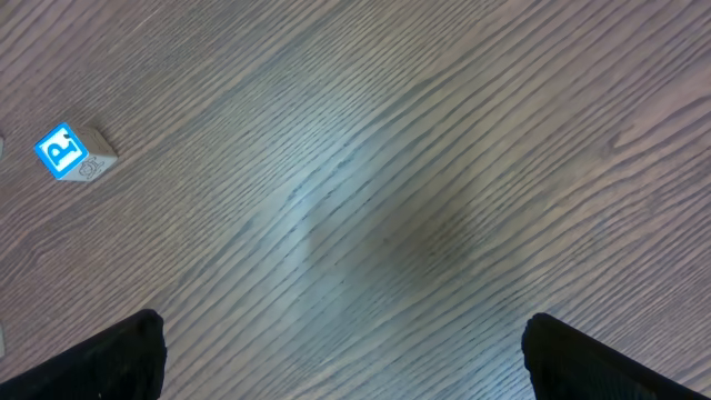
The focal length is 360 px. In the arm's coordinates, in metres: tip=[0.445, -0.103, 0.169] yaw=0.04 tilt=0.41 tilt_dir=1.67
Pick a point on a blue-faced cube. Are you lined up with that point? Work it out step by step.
Blue-faced cube: pixel (74, 153)
Where the gripper would land: (359, 241)
Offset right in the image ≈ -0.198 m
Offset up in the image ≈ 0.062 m
Image right, in the arm's axes = (cos(yaw), sin(yaw)) = (cos(0.04), sin(0.04)) = (0.999, 0.040)
Image up, in the arm's axes = (-sin(yaw), cos(yaw)) = (-0.040, 0.999)
Move = offset right * image right + offset up * image up = -0.198 * (0.999, 0.040) + 0.062 * (-0.040, 0.999) = (-0.200, 0.054) m
Target = tip + move = (0.445, -0.103) + (-0.200, 0.054) = (0.245, -0.049) m
Length of the move = sqrt((-0.200)^2 + 0.054^2) = 0.207 m
Lined up (within 0.02 m)? 0.207 >= 0.02, so no
